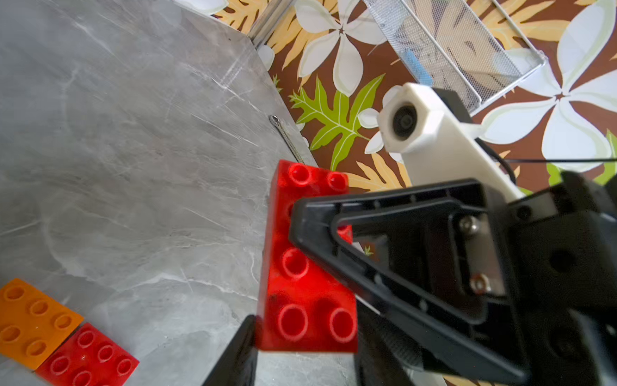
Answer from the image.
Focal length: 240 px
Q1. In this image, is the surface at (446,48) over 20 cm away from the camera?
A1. Yes

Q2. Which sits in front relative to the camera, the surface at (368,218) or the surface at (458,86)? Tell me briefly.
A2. The surface at (368,218), it seems.

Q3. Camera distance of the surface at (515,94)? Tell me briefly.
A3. 42.0 cm.

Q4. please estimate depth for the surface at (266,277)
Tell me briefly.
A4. I'd say 8.4 cm.

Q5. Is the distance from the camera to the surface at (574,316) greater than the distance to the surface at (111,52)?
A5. No

